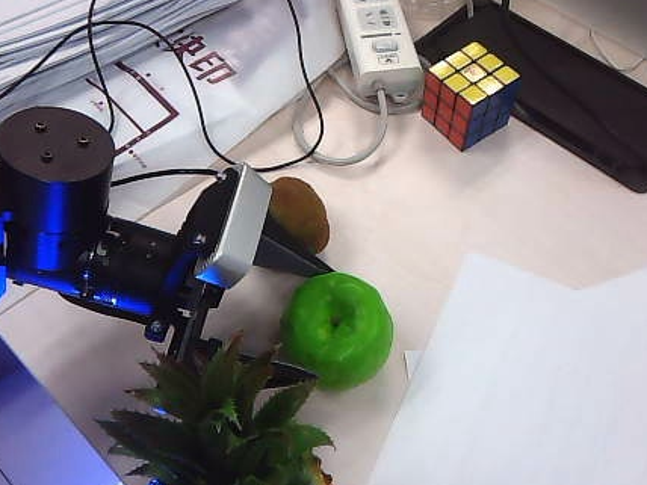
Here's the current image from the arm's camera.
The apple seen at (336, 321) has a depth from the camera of 46 centimetres.
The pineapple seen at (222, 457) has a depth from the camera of 29 centimetres.
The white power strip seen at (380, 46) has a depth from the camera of 63 centimetres.
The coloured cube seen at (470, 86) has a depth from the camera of 58 centimetres.
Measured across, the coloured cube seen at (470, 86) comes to 8 centimetres.
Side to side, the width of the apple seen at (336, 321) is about 8 centimetres.
